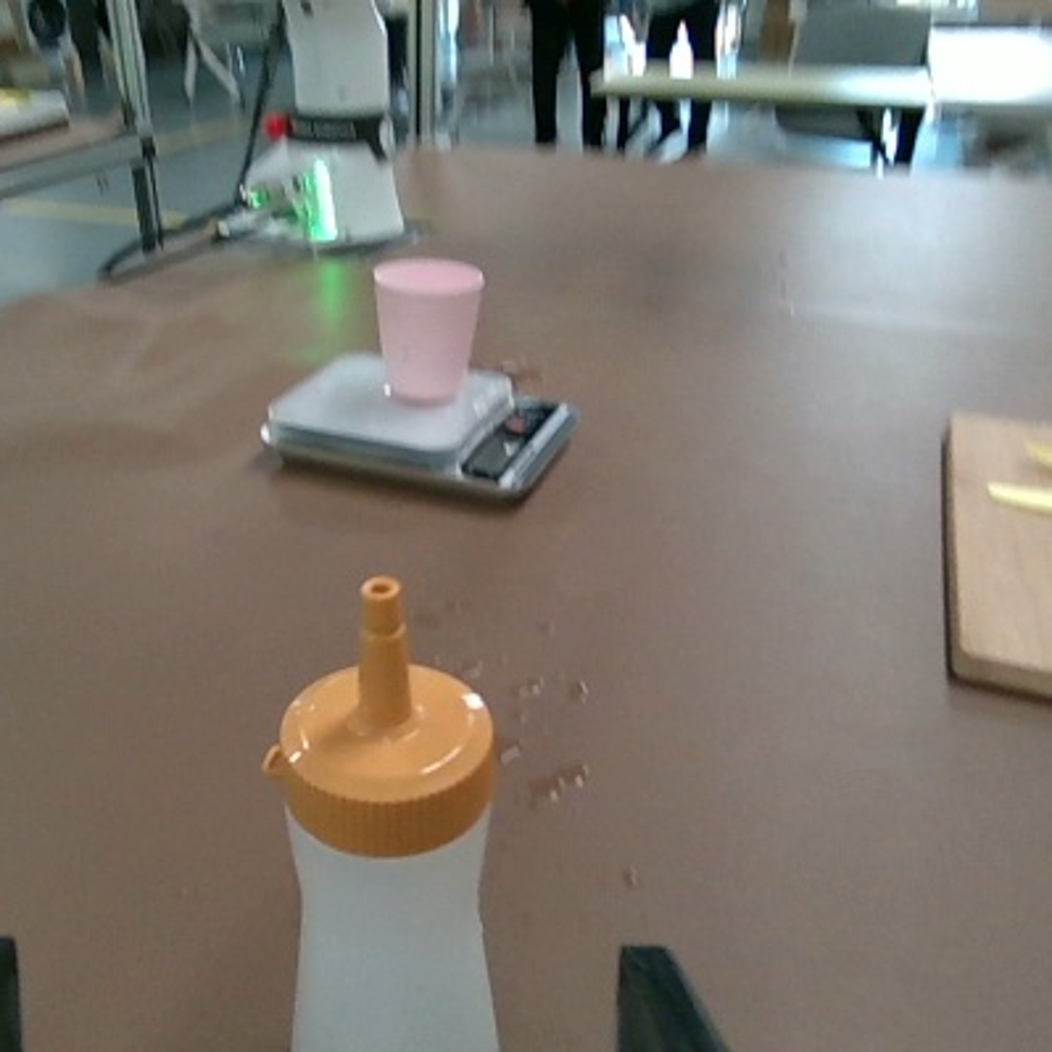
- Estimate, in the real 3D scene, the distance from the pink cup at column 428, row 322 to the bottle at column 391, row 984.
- 20.0 inches
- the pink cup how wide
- 2.7 inches
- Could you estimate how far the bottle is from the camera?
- 10.9 inches
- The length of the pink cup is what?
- 4.2 inches
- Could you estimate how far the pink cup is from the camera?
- 27.3 inches
